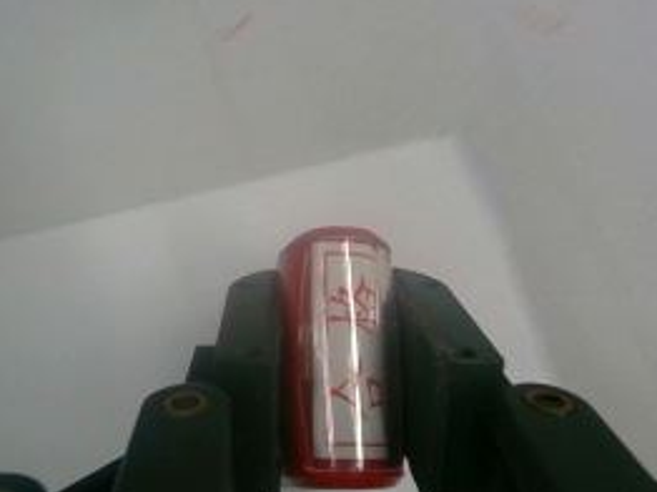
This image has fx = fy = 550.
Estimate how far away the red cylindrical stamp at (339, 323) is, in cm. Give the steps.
Actual span ≈ 4.3 cm
Endpoints: (338, 227), (341, 488)
Apparent span = √((341 - 338)² + (488 - 227)²) = 261 px
Distance from the camera = focal length · actual span / apparent span = 550 · 4.3 / 261 = 9.1 cm
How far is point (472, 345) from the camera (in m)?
0.07
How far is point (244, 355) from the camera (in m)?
0.08
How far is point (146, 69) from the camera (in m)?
0.16
